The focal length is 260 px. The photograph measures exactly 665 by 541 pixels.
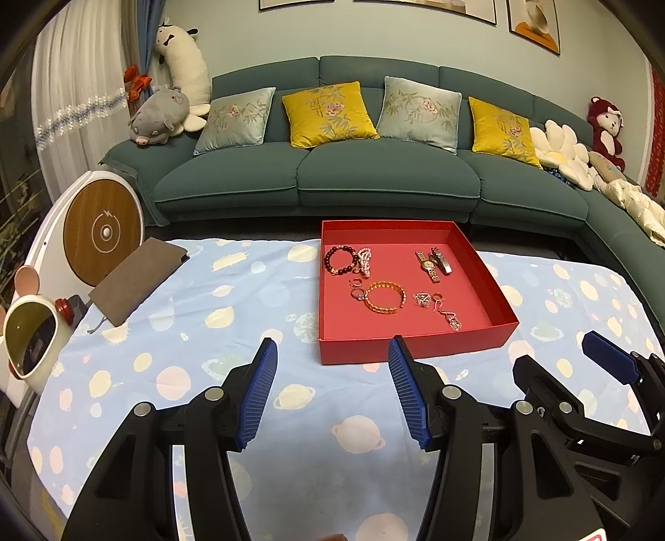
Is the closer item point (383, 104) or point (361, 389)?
point (361, 389)

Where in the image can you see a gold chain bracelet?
(384, 298)

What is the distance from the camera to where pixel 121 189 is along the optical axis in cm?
77.6

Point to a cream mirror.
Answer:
(29, 337)

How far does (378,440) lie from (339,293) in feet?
0.682

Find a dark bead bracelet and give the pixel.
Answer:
(340, 259)

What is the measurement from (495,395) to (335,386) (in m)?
0.189

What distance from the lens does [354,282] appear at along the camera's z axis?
384mm

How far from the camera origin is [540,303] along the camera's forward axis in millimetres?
331

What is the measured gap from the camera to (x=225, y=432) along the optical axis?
0.206 ft

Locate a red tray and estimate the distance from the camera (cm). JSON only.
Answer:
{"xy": [475, 287], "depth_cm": 35.8}

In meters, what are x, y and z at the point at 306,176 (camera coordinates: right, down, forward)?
(-0.102, -0.379, 0.889)

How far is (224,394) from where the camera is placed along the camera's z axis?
0.075 m

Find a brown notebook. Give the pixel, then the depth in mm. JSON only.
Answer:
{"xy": [137, 279], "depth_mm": 380}

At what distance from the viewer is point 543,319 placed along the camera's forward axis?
1.004 ft

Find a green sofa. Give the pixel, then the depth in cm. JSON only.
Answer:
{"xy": [374, 175], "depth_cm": 86.1}

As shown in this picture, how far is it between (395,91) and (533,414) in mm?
1441

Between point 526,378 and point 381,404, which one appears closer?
point 526,378

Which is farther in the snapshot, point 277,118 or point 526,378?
point 277,118

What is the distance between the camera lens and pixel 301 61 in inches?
43.54

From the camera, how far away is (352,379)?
26.9 cm

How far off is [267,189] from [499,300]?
85.3 cm

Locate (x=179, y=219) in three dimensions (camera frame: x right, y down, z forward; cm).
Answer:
(-74.2, -29.1, 105.4)
